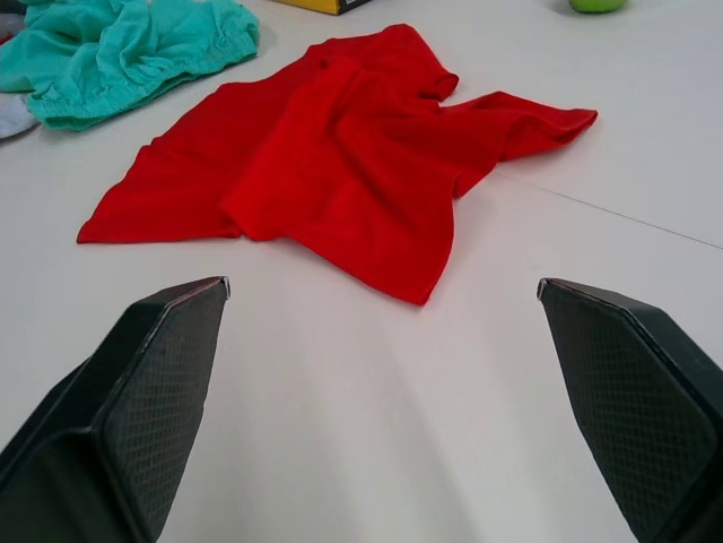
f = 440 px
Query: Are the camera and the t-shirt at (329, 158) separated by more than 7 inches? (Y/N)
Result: Y
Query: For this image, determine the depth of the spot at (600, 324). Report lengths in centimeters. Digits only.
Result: 7.6
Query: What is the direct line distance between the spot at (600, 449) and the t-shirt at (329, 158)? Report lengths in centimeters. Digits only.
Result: 27.4
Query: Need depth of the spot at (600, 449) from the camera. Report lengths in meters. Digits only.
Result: 0.077
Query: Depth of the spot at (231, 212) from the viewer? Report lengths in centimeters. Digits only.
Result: 28.3
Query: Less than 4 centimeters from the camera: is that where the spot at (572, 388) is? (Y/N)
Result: N
